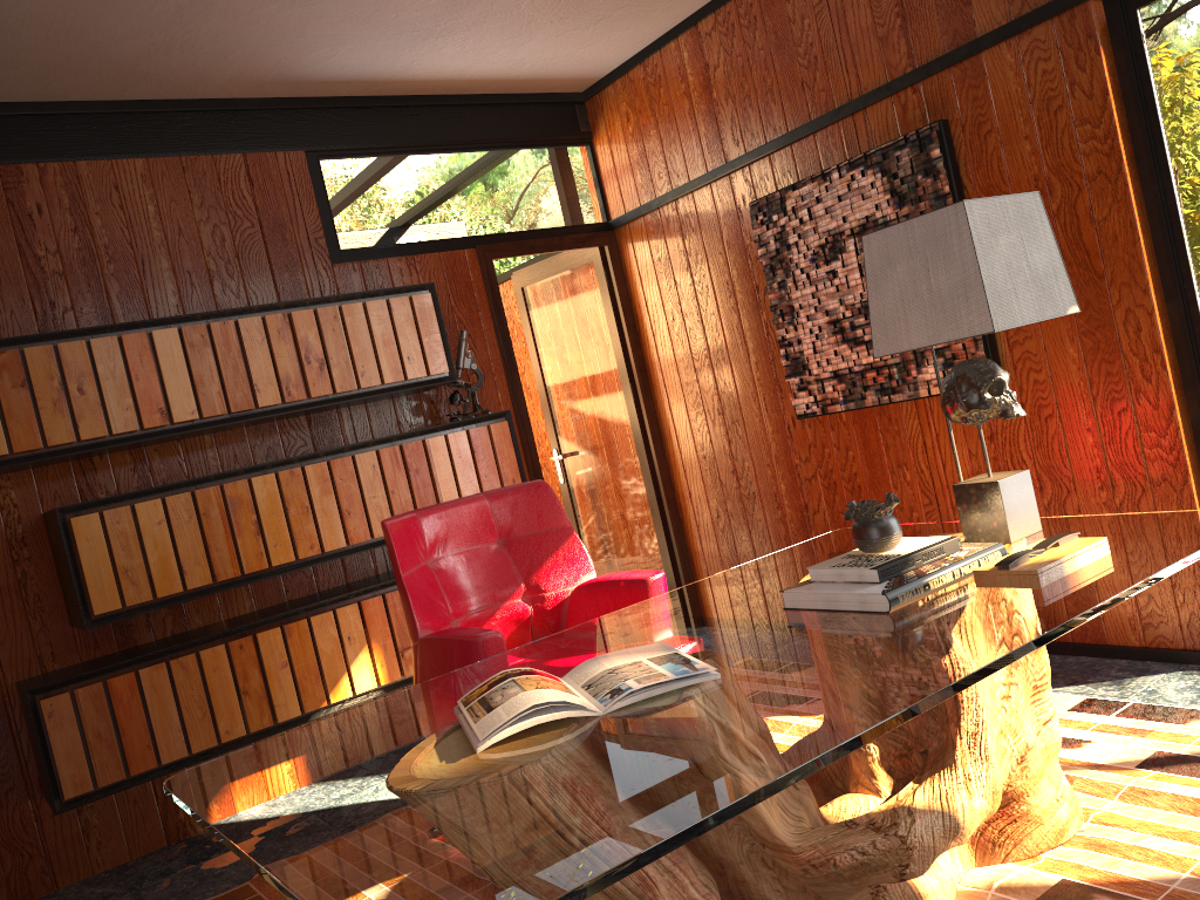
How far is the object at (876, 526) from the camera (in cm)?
214.9
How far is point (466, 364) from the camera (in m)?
4.07
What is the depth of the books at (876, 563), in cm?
213.4
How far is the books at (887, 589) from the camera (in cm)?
211.9
